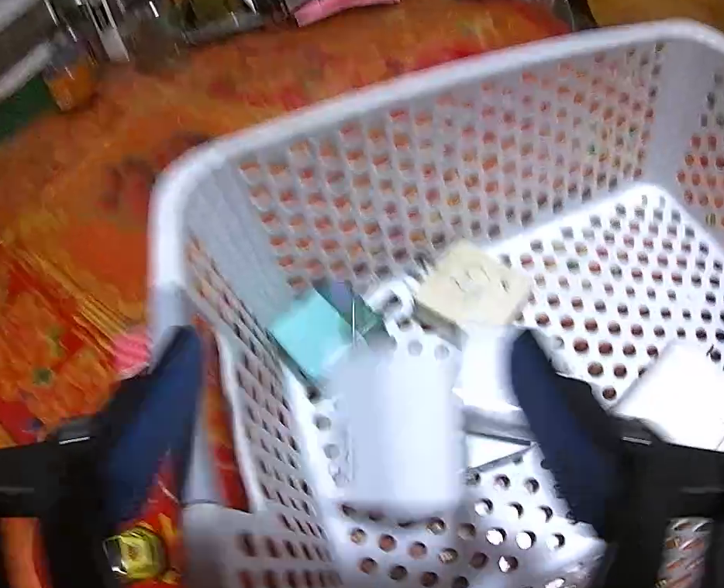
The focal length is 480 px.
Find the depth of the spot at pixel column 254, row 318. Measure in millimeters. Answer: 244
Quick one: depth of the small yellow toy car near column 137, row 551? Measure in millimeters. Answer: 211
Say the depth of the white perforated basket near column 447, row 90. Measure in millimeters. Answer: 208
Any idea how far the white perforated basket near column 447, row 90 is from the small yellow toy car near column 137, row 551? Measure in millimeters. Answer: 288
I'd like the distance from the camera to the spot at pixel column 639, row 35. Measure in millimeters. Answer: 211
From where the camera sits, does the spot at pixel column 492, row 546 lie nearer than the spot at pixel column 574, row 326? Answer: yes
